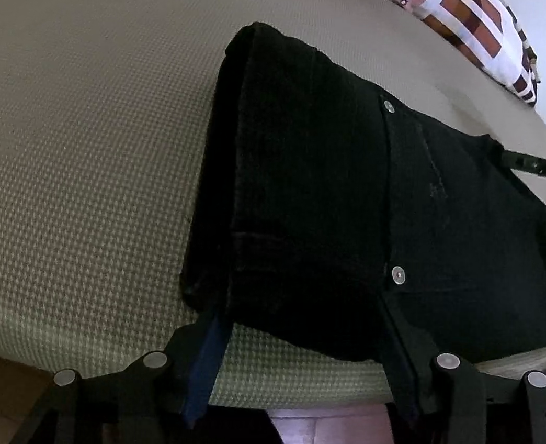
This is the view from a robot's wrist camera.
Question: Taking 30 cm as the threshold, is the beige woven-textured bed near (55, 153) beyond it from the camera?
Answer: No.

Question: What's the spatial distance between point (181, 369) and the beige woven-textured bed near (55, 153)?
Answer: 12.9 cm.

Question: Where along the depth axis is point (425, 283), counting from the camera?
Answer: 16.5 cm.

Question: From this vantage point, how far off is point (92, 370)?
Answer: 11.3 cm.

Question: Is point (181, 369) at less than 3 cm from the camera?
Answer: No.

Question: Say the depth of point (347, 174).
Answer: 15.7 cm.

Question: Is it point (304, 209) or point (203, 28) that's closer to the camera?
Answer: Point (304, 209).

